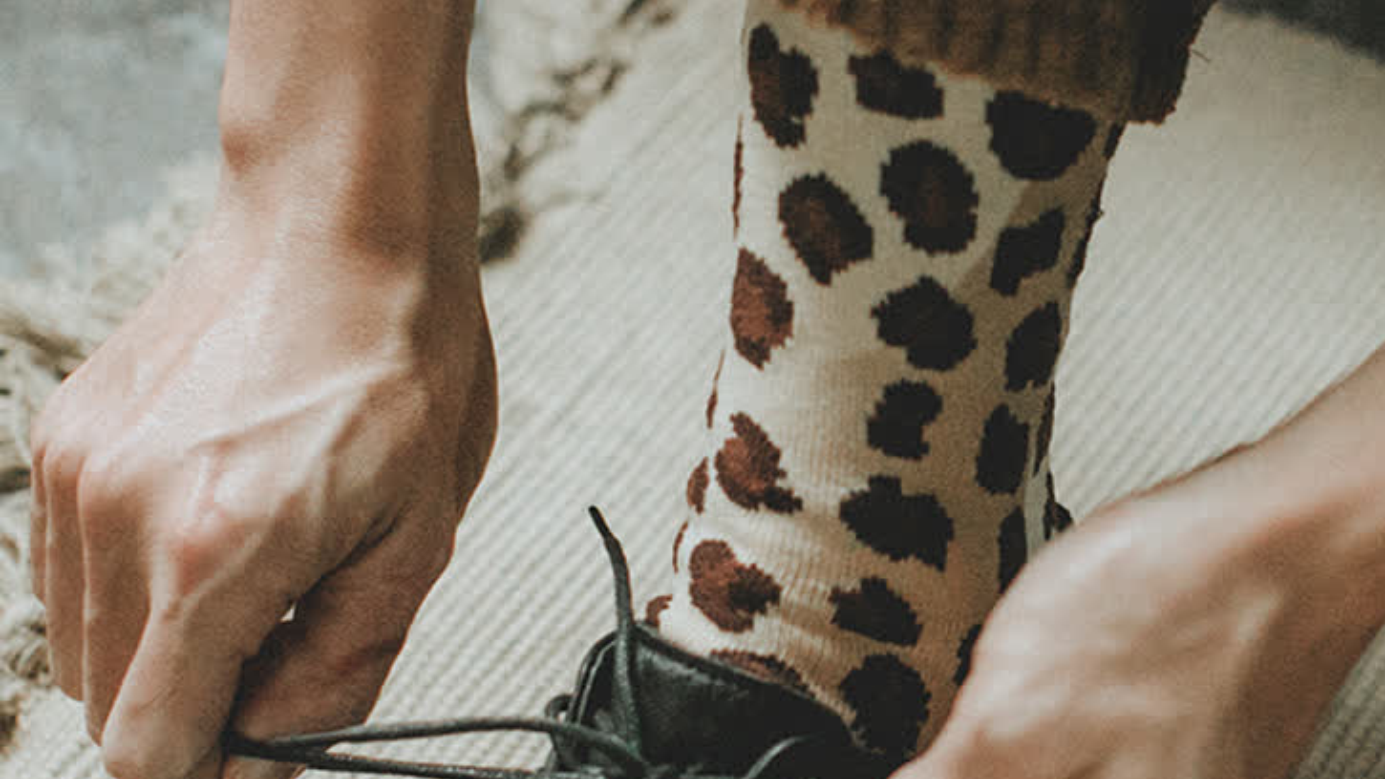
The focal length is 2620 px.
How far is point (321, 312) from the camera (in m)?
0.57
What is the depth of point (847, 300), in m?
0.59
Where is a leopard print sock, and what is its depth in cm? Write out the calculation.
Pixel: (877, 373)
Endpoints: (849, 722), (923, 69)
Size in the image = √((923 − 849)² + (722 − 69)²) = 657 px
True size ≈ 15.2 cm
Depth = focal length × true size ÷ size in the image = 2620 × 15.2 ÷ 657 = 60.6 cm
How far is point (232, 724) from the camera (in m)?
0.58
